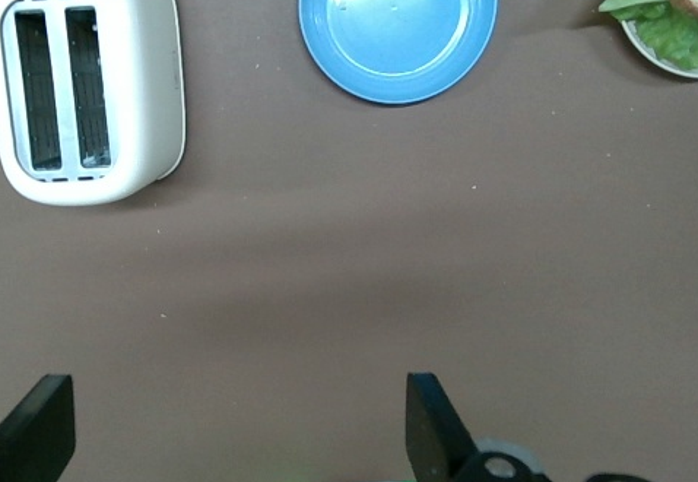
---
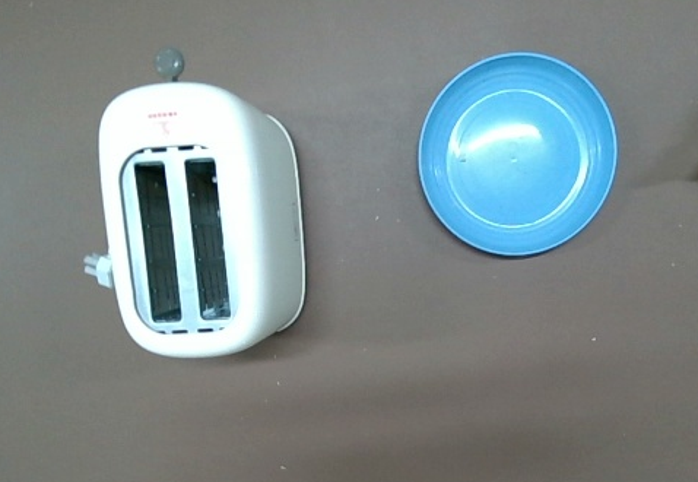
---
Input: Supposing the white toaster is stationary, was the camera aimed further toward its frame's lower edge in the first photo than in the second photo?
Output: yes
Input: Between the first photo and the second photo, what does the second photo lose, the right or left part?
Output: right
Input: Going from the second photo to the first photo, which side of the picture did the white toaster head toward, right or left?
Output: left
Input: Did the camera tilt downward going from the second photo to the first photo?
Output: yes
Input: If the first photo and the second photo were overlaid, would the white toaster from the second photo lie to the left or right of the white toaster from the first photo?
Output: right
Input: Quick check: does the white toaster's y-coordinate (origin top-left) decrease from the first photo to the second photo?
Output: no
